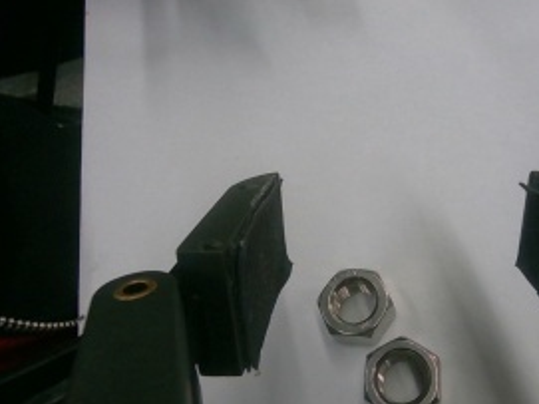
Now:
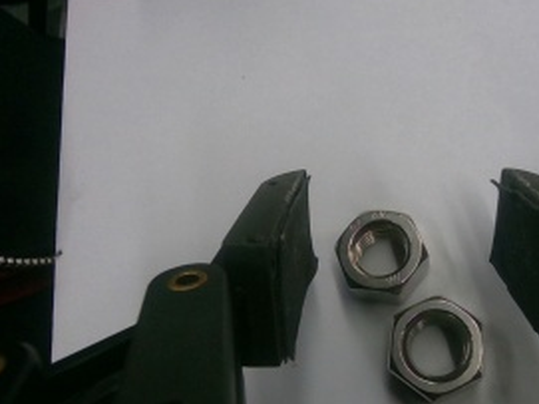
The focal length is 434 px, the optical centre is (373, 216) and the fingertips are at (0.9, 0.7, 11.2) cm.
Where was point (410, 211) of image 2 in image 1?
[382, 268]
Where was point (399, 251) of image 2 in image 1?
[370, 302]
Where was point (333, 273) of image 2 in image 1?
[317, 323]
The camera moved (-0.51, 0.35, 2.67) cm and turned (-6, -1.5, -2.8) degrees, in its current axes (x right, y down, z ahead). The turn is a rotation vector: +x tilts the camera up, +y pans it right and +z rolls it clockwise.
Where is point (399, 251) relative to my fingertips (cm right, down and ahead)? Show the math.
In image 1: (370, 302)
Lens distortion: small
With the camera's turn undone = (370, 302) rotated by (6, 1.5, 2.8) degrees = (378, 256)
Disparity in x = 378 - 399 = -21 px
Pixels from centre = 378 - 373 = 5 px
Depth = (focal length · move right - pixels from centre · move ahead) / disparity = (434 · (-0.51) - 5 · 2.67) / (-21) = (-221.34 - 13.35) / (-21) = -234.69 / (-21) = 11.2 cm
Right of the camera = (x - centre x) · depth / focal length = (399 - 373) · 11.2 / 434 = 0.7 cm
Down from the camera = (y - centre y) · depth / focal length = (251 - 216) · 11.2 / 434 = 0.9 cm
From the fingertips = (right, down, depth) - fingertips = (0.7, 0.9, 11.2) - (0.9, 0.7, 11.2) = (-0.2, 0.2, 0.0) cm
Between the fingers? yes
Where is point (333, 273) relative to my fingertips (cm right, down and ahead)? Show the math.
In image 1: (317, 323)
Lens distortion: small
With the camera's turn undone = (317, 323) rotated by (6, 1.5, 2.8) degrees = (326, 273)
Disparity in x = 326 - 333 = -7 px, too small to triangulate
Estimated depth ≈ 11.8 cm
Right of the camera = (x - centre x) · depth / focal length = (333 - 373) · 11.8 / 434 = -1.1 cm
Down from the camera = (y - centre y) · depth / focal length = (273 - 216) · 11.8 / 434 = 1.5 cm
From the fingertips = (right, down, depth) - fingertips = (-1.1, 1.5, 11.8) - (0.9, 0.7, 11.2) = (-2.0, 0.8, 0.6) cm
Between the fingers? maybe
